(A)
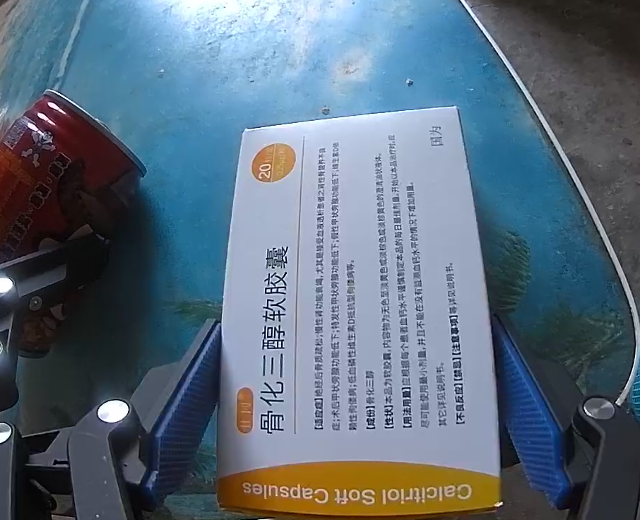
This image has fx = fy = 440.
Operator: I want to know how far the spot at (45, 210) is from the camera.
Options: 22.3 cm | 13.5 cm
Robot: 13.5 cm
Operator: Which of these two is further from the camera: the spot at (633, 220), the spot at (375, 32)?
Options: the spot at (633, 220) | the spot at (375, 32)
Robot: the spot at (633, 220)
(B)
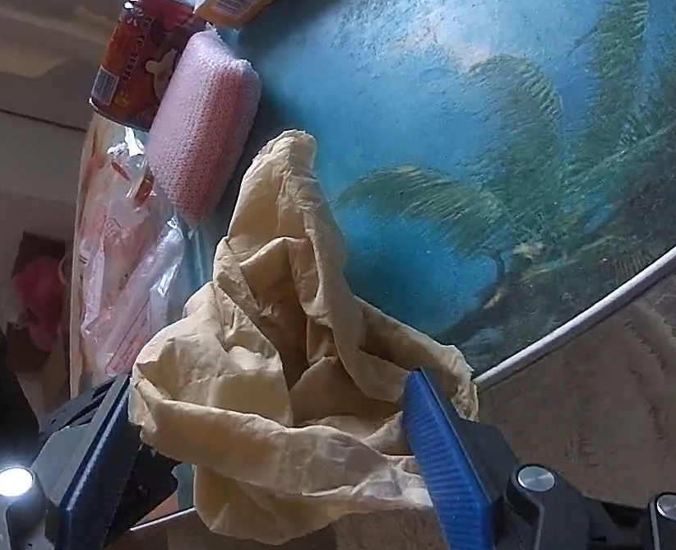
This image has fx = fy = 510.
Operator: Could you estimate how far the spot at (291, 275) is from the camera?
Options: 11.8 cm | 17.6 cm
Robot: 11.8 cm
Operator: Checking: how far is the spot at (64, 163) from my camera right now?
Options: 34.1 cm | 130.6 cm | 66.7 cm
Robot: 130.6 cm
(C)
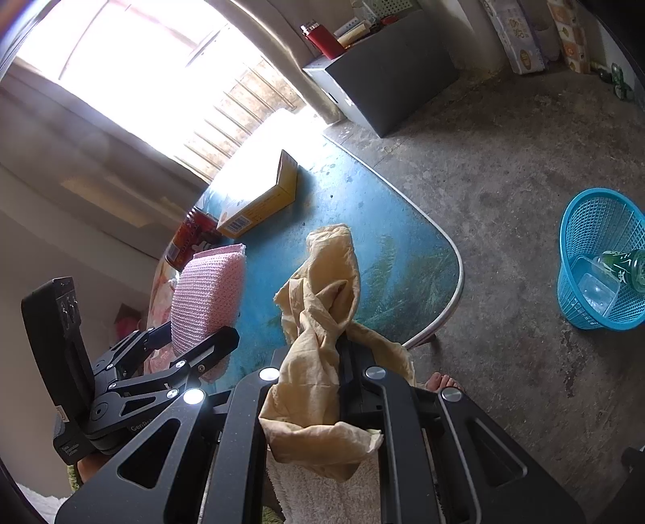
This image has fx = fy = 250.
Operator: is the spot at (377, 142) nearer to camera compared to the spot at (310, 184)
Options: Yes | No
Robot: No
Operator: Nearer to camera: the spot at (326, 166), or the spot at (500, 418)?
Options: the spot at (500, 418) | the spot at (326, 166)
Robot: the spot at (326, 166)
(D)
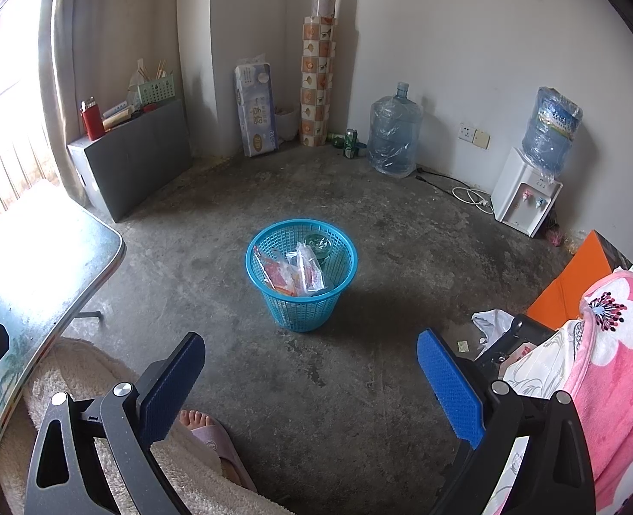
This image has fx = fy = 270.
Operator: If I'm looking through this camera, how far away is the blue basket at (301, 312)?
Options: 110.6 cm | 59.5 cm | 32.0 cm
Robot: 59.5 cm
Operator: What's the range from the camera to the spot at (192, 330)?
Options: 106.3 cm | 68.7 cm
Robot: 68.7 cm
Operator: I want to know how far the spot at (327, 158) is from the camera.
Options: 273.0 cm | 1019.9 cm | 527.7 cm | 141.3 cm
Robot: 141.3 cm
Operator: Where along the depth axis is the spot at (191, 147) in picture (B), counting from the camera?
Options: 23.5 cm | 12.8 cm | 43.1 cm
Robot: 23.5 cm
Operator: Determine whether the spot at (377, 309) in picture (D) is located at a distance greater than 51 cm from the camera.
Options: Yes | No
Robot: Yes
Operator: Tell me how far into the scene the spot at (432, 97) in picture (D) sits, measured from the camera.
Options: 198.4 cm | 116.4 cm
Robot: 116.4 cm
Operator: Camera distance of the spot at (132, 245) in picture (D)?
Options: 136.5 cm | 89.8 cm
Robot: 89.8 cm
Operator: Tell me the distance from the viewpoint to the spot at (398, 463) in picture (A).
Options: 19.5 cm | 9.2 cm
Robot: 9.2 cm
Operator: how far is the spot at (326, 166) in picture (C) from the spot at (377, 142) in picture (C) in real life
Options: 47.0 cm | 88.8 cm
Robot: 88.8 cm
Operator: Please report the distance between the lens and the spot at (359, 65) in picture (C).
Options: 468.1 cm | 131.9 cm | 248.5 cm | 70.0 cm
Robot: 70.0 cm
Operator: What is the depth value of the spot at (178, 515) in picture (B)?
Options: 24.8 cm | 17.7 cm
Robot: 24.8 cm
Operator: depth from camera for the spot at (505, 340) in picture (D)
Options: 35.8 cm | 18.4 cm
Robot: 35.8 cm
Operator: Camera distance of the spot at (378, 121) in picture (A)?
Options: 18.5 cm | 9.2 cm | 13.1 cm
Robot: 13.1 cm
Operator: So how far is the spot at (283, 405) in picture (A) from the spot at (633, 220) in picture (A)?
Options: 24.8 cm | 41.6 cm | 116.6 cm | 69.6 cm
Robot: 69.6 cm
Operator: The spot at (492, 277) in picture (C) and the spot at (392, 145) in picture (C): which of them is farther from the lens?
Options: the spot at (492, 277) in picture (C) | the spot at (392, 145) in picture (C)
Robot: the spot at (392, 145) in picture (C)
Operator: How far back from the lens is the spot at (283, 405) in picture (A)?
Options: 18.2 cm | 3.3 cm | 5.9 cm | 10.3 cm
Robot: 10.3 cm
